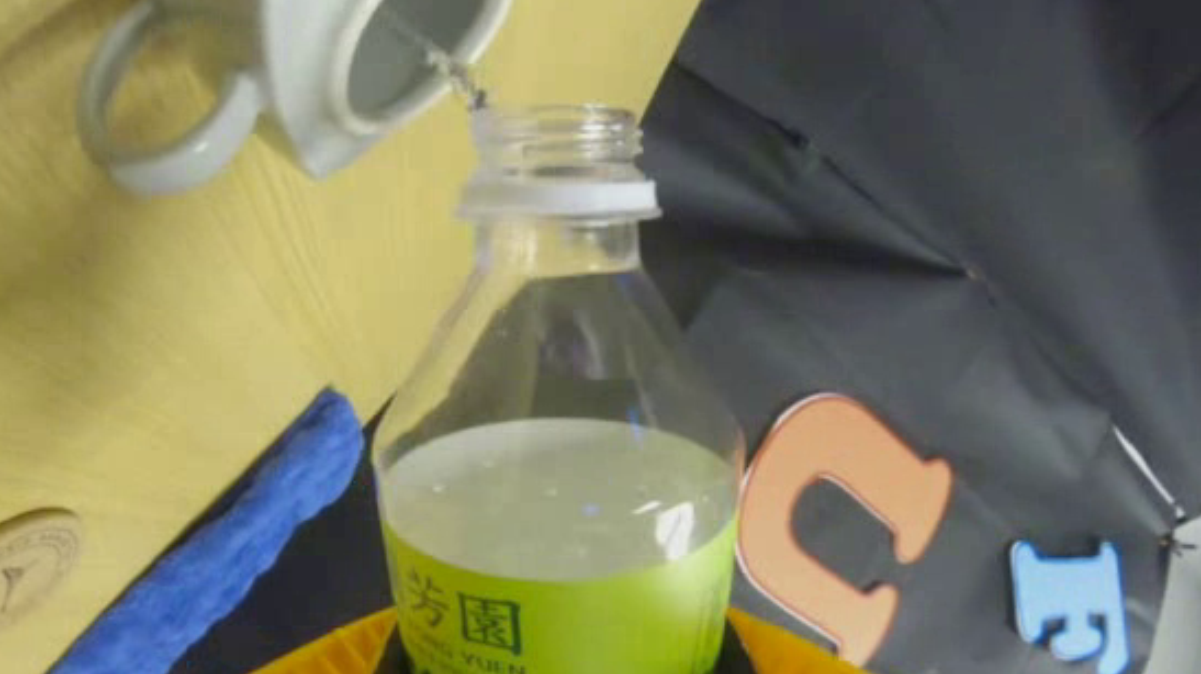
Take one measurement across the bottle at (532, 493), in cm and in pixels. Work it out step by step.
True size ≈ 5.6 cm
Edges: (377, 480), (734, 512)
Size in the image = sqrt((734 - 377)^2 + (512 - 480)^2) = 358 px
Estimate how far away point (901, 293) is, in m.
0.90
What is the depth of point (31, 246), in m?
0.15
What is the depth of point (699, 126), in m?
0.92
